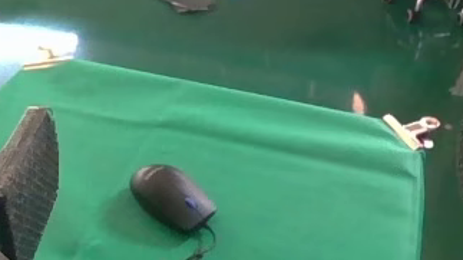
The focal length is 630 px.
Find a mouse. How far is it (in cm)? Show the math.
Position in the image: (171, 197)
Endpoints: (141, 168), (200, 227)
Size in pixels = sqrt((200 - 141)**2 + (227 - 168)**2) = 83 px
Physical size ~ 9.6 cm
Depth = focal length * physical size / size in pixels = 630 * 9.6 / 83 = 72.9 cm
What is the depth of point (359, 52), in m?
2.46
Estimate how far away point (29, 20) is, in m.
2.52
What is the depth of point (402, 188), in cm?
75.5
